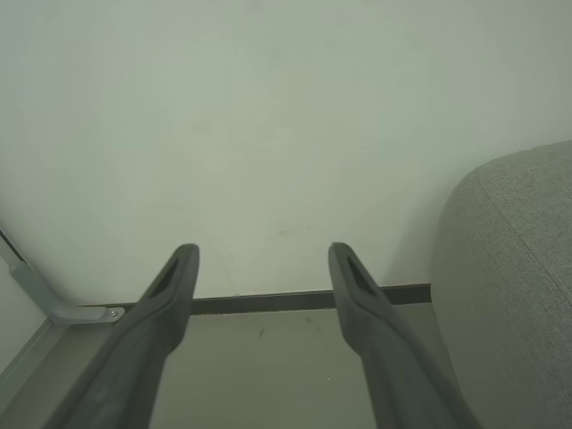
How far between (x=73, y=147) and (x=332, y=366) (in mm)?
615

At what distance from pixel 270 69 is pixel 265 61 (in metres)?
0.012

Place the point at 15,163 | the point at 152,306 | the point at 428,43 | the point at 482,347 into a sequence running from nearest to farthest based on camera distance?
1. the point at 152,306
2. the point at 482,347
3. the point at 428,43
4. the point at 15,163

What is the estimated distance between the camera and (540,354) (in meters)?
0.231

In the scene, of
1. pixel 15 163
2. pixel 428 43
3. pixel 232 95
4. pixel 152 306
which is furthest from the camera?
pixel 15 163

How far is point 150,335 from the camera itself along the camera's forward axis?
73 mm

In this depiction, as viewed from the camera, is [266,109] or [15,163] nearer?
[266,109]

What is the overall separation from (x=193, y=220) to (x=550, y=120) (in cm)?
57.7

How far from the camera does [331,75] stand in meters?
0.462

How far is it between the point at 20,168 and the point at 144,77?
34.6cm

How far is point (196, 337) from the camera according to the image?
0.727 meters

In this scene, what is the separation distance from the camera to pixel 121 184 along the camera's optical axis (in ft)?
2.011

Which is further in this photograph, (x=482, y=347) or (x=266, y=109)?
(x=266, y=109)

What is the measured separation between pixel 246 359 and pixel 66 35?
2.056 ft

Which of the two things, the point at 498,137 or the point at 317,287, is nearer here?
the point at 498,137

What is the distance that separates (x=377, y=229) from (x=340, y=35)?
30.7cm

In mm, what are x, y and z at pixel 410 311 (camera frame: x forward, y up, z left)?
(642, -192, -246)

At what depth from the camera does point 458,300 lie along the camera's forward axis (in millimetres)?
386

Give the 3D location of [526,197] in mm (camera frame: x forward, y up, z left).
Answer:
(325, 16, -234)

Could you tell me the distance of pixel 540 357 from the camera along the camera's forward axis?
0.754ft

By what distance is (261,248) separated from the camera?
2.124ft

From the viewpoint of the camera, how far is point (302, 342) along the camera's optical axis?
2.125 ft

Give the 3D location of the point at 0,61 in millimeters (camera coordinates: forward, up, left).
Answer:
(514, 245, 455)
